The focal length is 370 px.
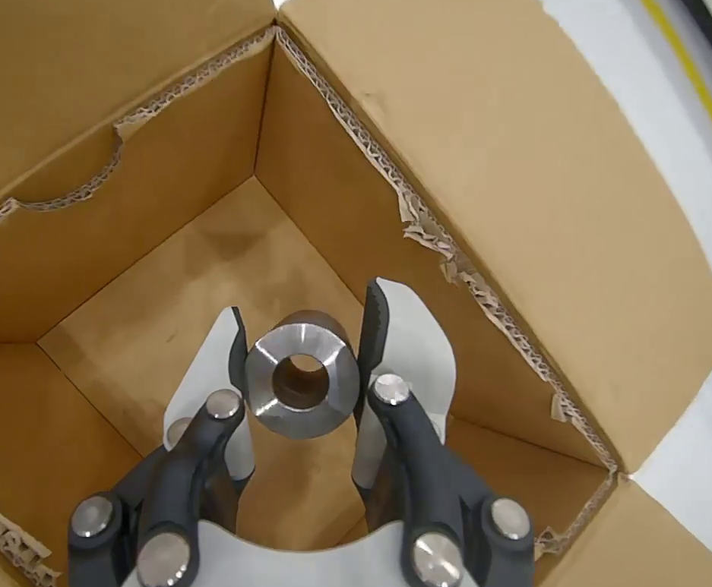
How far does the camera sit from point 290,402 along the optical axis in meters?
0.108

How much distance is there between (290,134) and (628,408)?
0.239 meters

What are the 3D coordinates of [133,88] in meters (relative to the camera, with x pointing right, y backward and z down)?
(-0.091, -0.140, -0.083)

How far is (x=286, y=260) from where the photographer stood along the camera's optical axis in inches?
12.30

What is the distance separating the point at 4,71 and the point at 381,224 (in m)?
0.173

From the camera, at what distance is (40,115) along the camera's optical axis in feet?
0.399

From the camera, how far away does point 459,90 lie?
0.187 m

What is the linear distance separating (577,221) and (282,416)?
0.181 m

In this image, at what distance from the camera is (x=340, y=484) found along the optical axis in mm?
307

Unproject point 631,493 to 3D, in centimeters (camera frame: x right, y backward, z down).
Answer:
(14.6, -20.0, 10.6)

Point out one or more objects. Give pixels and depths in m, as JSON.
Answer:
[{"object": "box", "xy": [450, 120], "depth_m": 0.184}, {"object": "short metal cylinder", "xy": [296, 383], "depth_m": 0.114}]

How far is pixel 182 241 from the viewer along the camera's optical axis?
0.284 m

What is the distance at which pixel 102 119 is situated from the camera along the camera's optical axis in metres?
0.139

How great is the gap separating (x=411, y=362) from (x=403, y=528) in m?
0.038

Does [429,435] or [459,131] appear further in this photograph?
[459,131]

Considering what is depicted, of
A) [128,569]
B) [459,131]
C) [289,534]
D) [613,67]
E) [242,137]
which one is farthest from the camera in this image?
[613,67]

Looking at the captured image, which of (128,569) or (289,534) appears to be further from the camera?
(289,534)

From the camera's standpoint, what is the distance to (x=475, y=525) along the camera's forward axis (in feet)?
0.229
